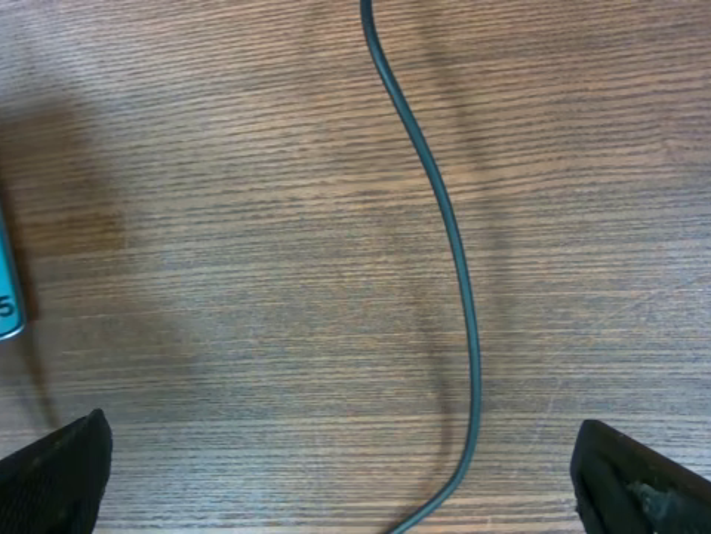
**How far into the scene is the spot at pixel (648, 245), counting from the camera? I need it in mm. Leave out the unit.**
180

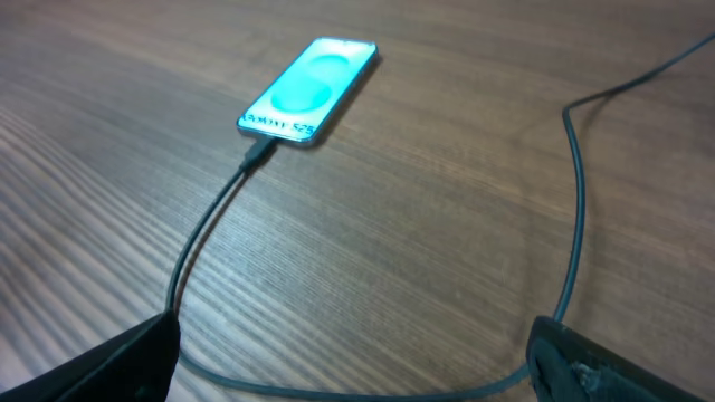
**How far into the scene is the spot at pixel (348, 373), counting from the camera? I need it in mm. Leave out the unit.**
164

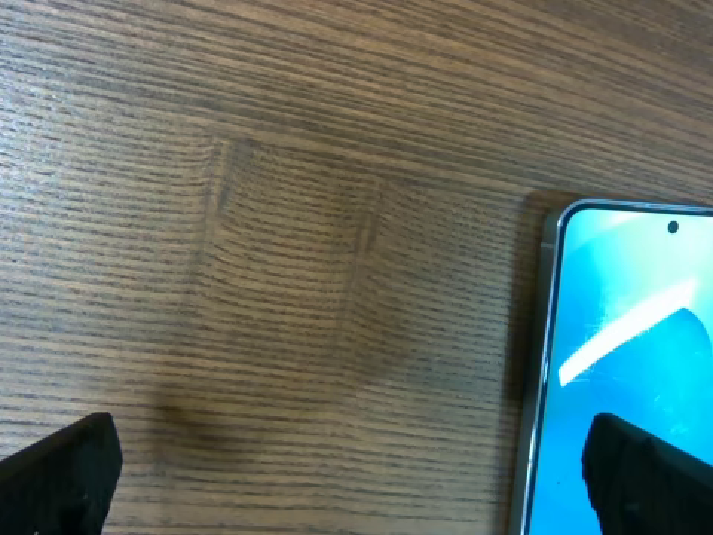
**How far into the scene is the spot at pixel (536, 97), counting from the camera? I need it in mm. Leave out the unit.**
126

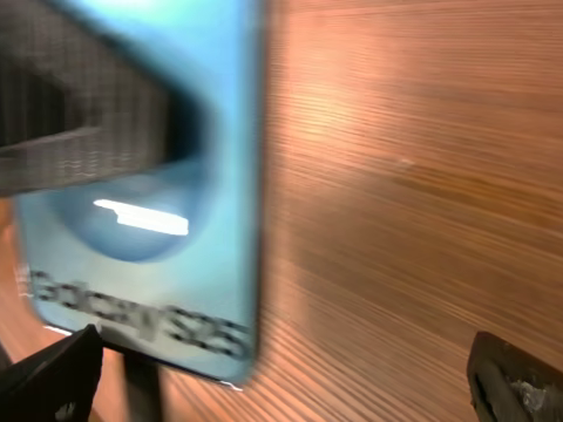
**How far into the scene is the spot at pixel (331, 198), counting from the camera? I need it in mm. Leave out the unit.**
261

